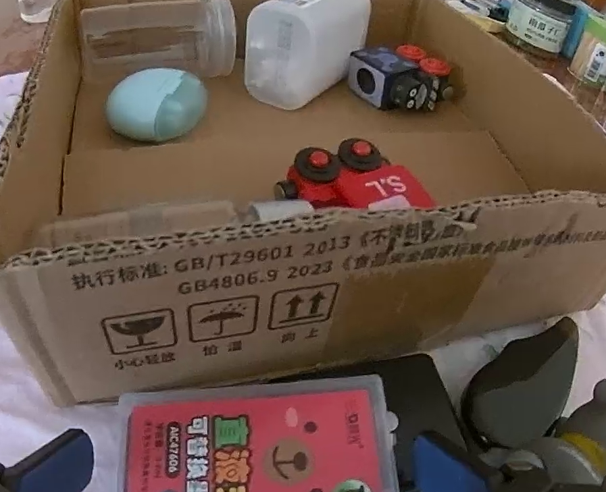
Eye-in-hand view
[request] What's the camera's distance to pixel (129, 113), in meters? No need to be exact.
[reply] Roughly 0.23 meters from the viewpoint.
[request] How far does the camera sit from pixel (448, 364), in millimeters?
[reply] The depth is 193 millimeters.
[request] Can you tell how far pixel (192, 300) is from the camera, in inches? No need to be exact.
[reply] 5 inches or so.
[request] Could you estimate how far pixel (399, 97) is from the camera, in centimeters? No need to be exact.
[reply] It's 29 centimeters away.
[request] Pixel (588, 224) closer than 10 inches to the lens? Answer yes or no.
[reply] Yes.
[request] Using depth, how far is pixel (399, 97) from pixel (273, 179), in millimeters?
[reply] Estimated: 104 millimeters.
